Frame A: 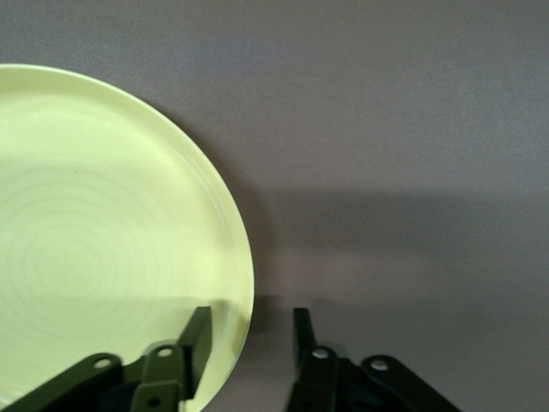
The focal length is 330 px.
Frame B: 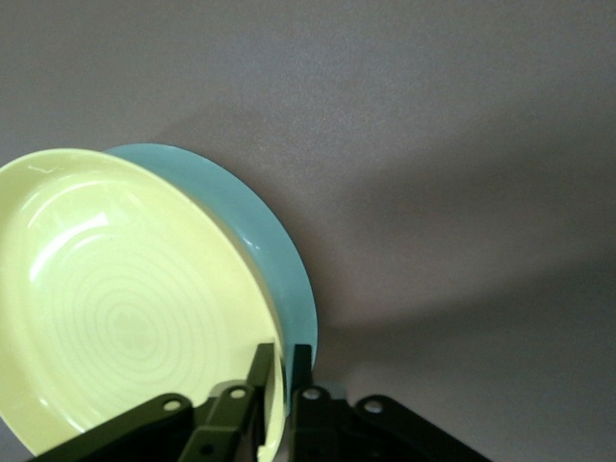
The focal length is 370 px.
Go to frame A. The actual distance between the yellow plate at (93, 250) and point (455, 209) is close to 18 centimeters.
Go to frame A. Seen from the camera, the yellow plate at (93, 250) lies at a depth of 16 centimeters.
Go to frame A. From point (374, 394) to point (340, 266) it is 7 centimeters.
